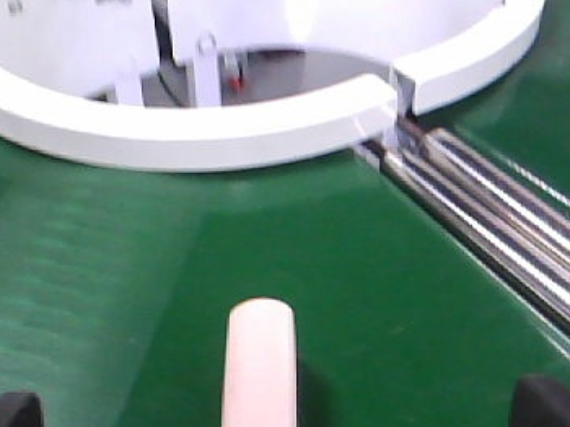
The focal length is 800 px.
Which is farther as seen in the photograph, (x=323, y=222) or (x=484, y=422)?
(x=323, y=222)

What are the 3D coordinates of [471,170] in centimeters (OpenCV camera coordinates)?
(15.0, -3.5, 65.0)

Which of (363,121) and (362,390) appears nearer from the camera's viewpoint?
(362,390)

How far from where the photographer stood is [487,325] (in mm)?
519

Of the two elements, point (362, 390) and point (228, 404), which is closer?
point (228, 404)

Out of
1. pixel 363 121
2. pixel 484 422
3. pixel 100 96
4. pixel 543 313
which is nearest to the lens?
pixel 484 422

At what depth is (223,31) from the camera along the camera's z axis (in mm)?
1148

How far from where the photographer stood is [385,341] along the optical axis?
51.0 cm

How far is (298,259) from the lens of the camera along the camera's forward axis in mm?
569

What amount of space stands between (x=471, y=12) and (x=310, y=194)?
1.323ft

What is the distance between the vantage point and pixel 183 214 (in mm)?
608

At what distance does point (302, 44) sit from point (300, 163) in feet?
1.643

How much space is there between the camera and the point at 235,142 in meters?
0.628

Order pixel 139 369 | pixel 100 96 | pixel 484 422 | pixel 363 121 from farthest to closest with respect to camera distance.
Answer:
pixel 100 96, pixel 363 121, pixel 139 369, pixel 484 422

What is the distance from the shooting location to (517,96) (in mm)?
733

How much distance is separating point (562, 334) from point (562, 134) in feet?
0.769

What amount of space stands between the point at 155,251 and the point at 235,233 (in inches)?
2.35

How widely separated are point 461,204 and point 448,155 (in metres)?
0.064

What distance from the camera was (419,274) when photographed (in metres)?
0.557

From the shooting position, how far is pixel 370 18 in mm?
1070

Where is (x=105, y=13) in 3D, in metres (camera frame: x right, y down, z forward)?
(-0.230, -0.256, 1.038)

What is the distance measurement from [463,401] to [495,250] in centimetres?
14.0

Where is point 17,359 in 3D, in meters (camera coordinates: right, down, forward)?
(-0.169, 0.092, 0.503)
